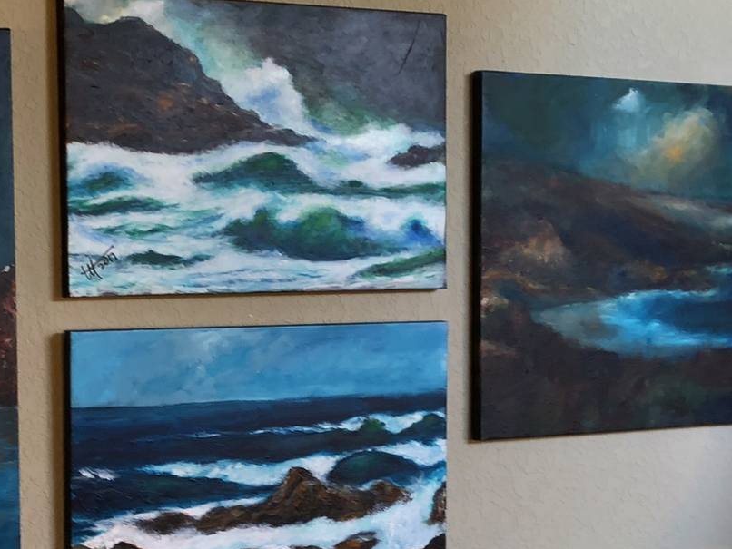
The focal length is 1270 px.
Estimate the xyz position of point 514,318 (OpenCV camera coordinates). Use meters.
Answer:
(0.22, 0.07, 2.00)

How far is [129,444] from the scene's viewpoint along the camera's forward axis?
1.65 metres

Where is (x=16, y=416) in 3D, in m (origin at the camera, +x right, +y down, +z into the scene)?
(-0.45, 0.18, 1.58)

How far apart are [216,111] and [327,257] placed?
26 cm

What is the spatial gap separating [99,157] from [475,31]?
25.8 inches

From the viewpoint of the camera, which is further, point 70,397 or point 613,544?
point 613,544

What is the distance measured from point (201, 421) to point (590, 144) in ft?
2.62

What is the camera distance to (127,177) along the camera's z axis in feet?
5.46

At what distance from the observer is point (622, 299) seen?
2120mm

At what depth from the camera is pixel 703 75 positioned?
7.40 feet

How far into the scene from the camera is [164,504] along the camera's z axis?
168cm

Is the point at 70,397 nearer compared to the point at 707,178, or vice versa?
the point at 70,397

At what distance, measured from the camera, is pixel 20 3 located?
1617 mm

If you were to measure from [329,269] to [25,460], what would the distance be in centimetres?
51

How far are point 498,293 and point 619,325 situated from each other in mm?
245

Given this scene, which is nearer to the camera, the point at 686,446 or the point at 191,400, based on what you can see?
the point at 191,400

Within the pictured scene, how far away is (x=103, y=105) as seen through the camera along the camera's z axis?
1.65 metres

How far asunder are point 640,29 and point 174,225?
2.95 ft

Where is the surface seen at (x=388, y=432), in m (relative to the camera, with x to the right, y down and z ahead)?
(0.03, 0.23, 1.87)

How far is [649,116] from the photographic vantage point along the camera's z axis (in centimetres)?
217

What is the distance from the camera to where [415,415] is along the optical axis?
74.8 inches
